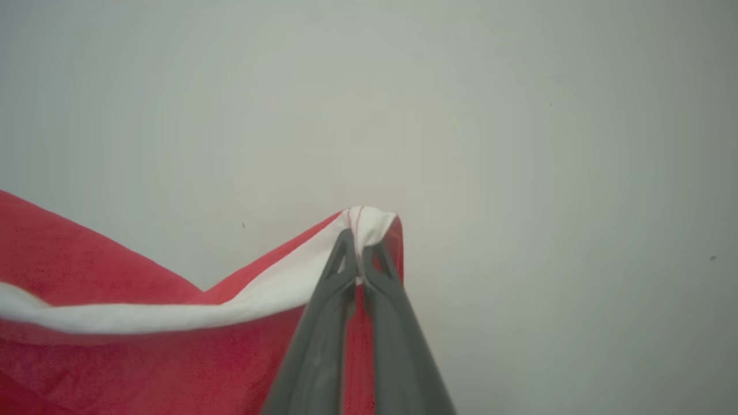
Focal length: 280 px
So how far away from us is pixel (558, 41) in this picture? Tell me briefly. 0.327 m, roughly.
